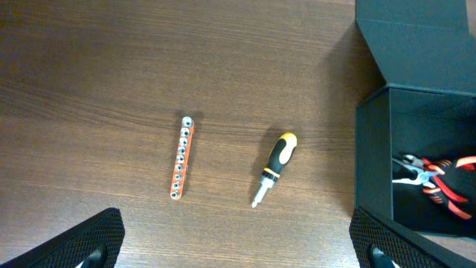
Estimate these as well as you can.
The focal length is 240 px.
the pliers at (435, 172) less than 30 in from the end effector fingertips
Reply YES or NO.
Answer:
YES
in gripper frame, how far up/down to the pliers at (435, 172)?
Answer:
5.3 in down
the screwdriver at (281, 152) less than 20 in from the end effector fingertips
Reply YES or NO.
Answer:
YES
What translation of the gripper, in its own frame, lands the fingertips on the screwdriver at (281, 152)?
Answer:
2.4 in right, then 4.0 in down, then 8.9 in forward
